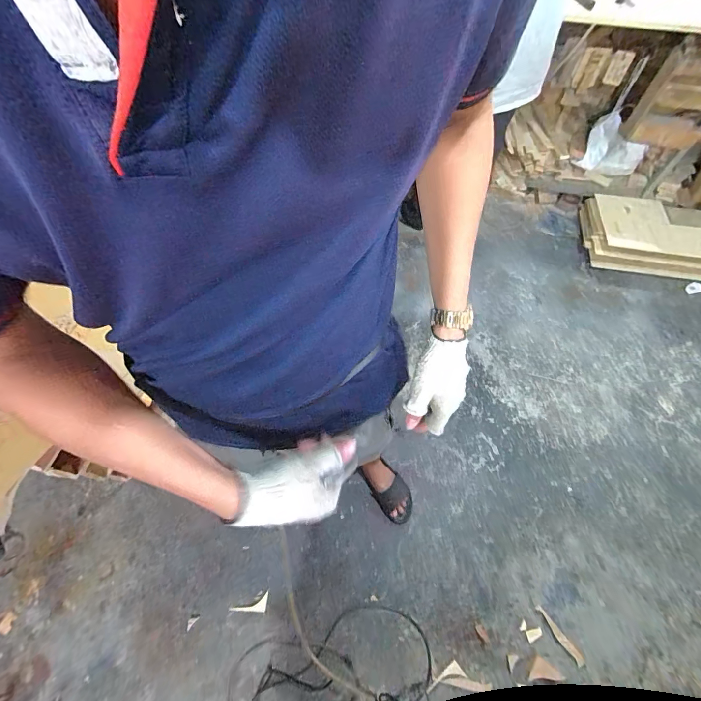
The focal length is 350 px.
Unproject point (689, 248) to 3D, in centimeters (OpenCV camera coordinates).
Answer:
(136.2, -40.9, 141.3)

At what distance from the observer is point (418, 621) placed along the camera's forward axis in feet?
3.32

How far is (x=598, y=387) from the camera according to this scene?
1290 millimetres

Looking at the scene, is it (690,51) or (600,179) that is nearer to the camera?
(690,51)

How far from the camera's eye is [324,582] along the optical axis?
1.06m

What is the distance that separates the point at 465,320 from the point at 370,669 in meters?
1.05

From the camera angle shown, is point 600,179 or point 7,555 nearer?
point 7,555

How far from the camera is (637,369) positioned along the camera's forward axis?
1304mm

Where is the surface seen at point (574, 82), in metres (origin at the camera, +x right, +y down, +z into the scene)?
(0.853, -1.021, 1.341)

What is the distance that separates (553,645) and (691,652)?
0.34 m

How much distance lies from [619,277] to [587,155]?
24.01 inches

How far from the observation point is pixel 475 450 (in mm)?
1227

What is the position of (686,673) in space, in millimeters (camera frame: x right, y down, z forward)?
(851, 818, 893)

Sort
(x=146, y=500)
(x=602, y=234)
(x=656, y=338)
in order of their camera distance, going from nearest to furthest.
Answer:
(x=146, y=500), (x=656, y=338), (x=602, y=234)

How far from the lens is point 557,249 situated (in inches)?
63.77

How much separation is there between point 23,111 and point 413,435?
124.5cm

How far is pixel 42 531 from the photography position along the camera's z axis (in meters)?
1.13

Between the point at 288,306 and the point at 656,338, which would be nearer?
the point at 288,306

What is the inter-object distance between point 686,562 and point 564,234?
1.31 m

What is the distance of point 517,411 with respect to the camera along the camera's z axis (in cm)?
127.5

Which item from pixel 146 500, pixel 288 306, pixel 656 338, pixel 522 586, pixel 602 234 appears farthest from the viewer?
pixel 602 234

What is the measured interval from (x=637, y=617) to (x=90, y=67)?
1.46 m

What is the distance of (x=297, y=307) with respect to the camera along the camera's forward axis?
0.28 metres
